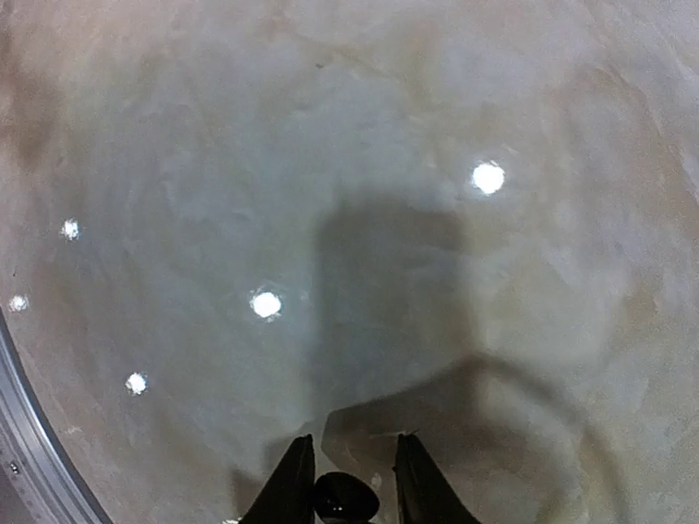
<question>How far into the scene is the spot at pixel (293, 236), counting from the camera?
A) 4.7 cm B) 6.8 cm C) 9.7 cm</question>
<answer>C</answer>
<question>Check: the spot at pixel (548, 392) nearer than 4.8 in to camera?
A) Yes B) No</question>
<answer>A</answer>
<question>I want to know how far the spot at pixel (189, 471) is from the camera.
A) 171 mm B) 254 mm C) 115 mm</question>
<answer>C</answer>
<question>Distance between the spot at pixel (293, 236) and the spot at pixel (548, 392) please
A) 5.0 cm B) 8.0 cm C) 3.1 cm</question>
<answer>B</answer>
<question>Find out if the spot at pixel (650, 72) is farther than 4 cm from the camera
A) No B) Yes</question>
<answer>B</answer>
